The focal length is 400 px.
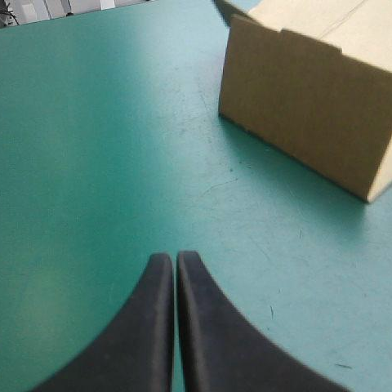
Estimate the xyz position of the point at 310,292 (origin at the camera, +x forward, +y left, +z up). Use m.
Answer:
(0.282, -0.076, -0.065)

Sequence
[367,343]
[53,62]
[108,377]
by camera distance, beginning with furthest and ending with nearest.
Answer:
[53,62]
[367,343]
[108,377]

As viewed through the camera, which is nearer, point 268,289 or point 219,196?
point 268,289

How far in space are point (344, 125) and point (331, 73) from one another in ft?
0.135

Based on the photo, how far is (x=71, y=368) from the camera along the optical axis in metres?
0.066

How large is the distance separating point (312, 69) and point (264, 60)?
0.050 m

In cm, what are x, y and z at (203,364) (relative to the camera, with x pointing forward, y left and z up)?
(6.7, -0.1, -2.7)

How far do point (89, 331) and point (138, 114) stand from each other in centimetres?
25.0

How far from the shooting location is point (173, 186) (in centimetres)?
36.4

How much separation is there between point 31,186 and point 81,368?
34.8 cm

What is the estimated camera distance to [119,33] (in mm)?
599

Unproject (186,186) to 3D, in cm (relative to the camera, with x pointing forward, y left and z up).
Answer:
(36.2, 0.9, 0.8)

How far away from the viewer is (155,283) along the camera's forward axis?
3.81 inches

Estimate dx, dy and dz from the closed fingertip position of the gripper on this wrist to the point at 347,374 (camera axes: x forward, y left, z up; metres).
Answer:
(0.125, -0.093, -0.077)

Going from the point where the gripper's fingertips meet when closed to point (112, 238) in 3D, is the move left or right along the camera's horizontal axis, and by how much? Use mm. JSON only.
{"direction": "left", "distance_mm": 62}

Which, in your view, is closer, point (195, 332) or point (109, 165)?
point (195, 332)

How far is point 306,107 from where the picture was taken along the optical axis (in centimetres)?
33.7

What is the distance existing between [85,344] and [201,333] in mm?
220

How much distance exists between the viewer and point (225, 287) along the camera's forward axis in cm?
29.0

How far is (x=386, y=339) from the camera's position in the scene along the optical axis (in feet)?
0.845

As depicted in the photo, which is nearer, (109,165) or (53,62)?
(109,165)

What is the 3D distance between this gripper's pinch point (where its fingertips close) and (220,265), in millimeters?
184

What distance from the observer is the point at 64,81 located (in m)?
0.514

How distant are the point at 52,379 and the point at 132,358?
1.3cm

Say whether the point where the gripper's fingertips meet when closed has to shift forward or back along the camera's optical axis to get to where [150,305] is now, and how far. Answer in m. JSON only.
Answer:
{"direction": "back", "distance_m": 0.034}

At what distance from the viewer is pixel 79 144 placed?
0.421m

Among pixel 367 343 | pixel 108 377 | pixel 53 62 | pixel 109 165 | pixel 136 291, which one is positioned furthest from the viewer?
pixel 53 62
